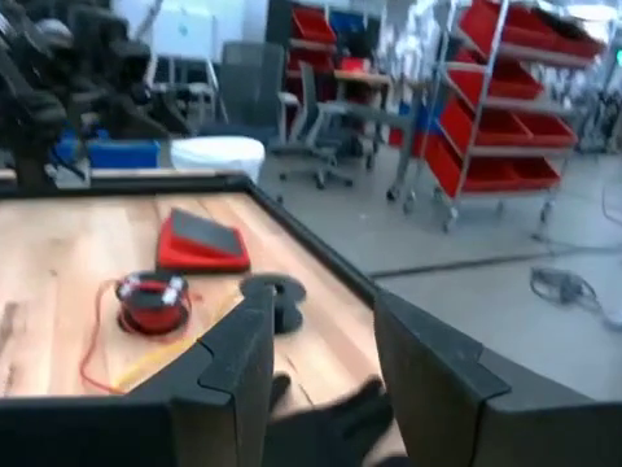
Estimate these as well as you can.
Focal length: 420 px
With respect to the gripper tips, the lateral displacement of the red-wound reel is thirteen centimetres to the left.
